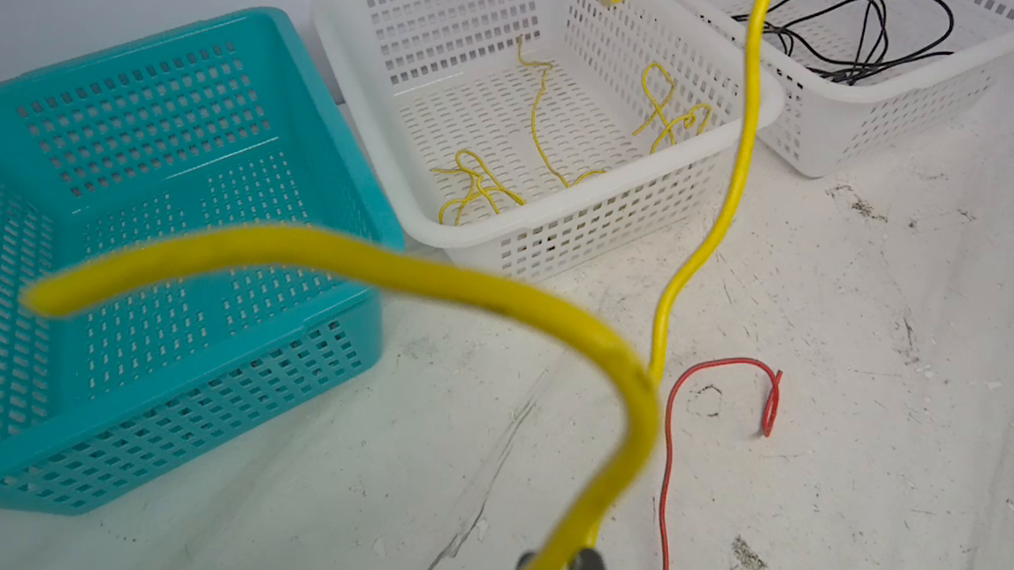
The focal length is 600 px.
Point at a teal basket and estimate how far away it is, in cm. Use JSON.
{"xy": [173, 134], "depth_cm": 52.1}
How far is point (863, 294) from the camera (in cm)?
41.4
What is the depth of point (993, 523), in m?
0.313
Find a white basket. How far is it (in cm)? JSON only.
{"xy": [421, 34], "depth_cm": 58.2}
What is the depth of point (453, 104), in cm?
58.0
